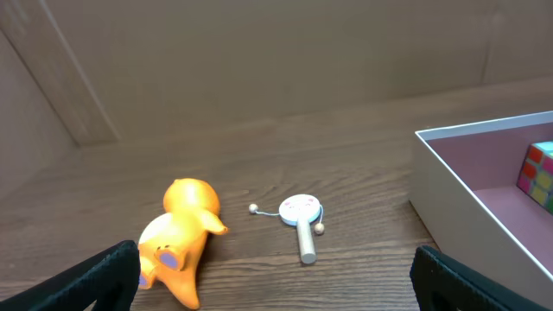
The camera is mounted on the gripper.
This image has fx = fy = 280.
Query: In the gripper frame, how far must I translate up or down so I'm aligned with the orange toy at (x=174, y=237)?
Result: 10.1 cm down
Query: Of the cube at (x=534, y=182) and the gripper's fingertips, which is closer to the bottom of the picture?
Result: The gripper's fingertips
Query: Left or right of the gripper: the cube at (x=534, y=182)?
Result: Right
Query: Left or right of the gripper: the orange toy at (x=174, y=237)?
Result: Left
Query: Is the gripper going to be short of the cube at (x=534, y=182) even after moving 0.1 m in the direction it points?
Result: Yes
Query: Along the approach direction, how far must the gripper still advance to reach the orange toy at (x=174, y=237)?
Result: 12.0 cm
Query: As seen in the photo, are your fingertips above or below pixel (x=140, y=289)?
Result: Above
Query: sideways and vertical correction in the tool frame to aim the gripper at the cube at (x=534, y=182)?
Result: 27.1 cm right, then 8.2 cm down
